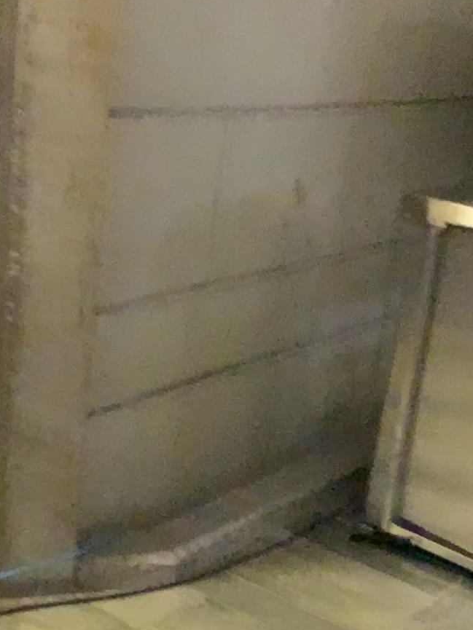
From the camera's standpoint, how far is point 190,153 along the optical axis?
242cm

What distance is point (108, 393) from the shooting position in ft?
7.92

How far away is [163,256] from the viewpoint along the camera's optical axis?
2.44m

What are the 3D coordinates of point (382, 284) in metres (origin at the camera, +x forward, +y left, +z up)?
(3.15, -0.40, 0.08)

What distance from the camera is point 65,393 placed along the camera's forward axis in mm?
2129

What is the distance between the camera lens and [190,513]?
2468 mm

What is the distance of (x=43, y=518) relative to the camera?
2.17m

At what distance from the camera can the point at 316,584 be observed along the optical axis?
2.31 m

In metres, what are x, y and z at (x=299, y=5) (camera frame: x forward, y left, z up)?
(2.58, -0.14, 0.68)

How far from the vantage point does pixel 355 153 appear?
2930mm

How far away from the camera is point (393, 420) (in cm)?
246
